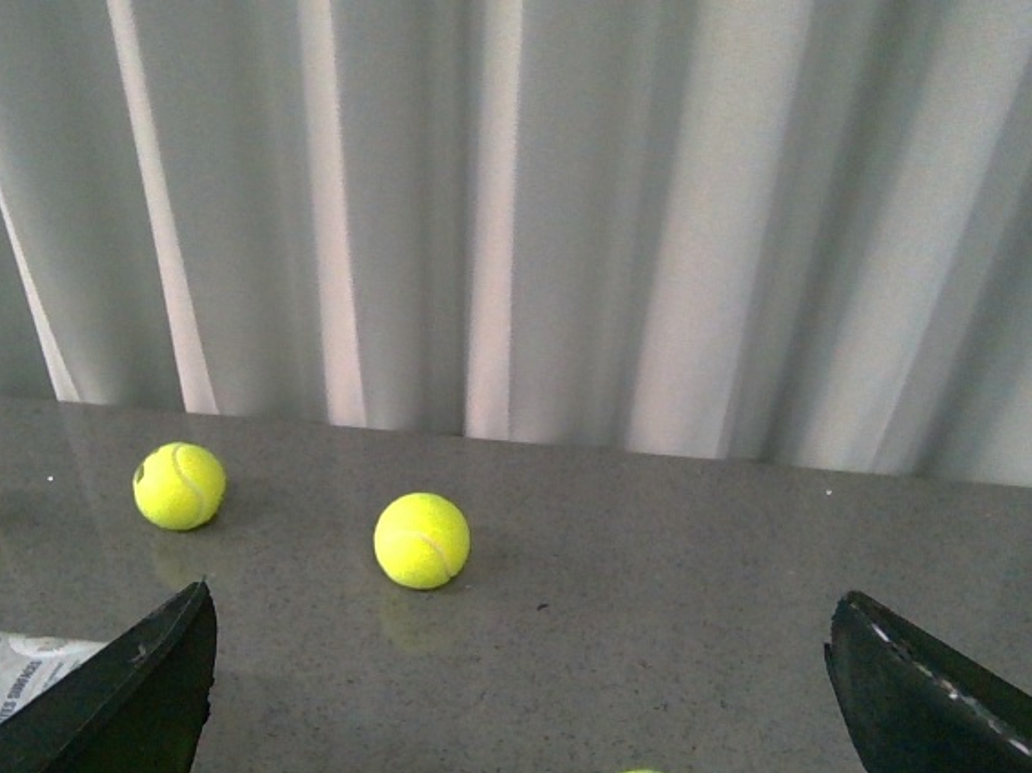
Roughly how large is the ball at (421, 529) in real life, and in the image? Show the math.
Actual size ≈ 6.6 cm
Endpoints: (421, 493), (421, 588)
Size in the image = 588 - 493 = 95 px
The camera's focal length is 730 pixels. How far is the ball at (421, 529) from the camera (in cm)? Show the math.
Depth = focal length · actual size / size in the image = 730 · 6.6 / 95 = 50.7 cm
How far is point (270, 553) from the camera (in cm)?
55.3
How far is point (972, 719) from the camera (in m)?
0.075
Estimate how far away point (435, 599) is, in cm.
51.2
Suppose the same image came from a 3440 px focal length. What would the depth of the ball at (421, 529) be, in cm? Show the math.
Depth = focal length · actual size / size in the image = 3440 · 6.6 / 95 = 239.0 cm
